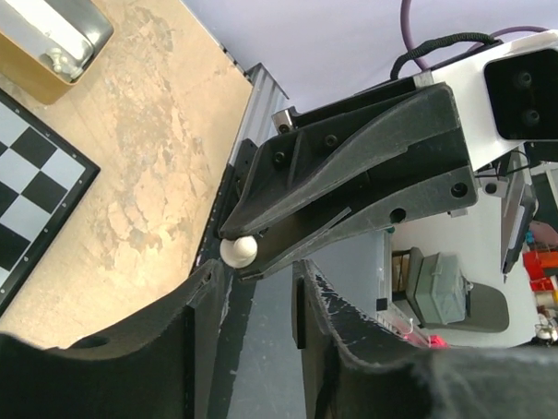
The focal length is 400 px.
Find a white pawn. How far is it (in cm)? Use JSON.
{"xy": [238, 250], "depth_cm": 16.2}
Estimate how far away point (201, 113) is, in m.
0.62
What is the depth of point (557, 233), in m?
2.64
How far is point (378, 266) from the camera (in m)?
0.97
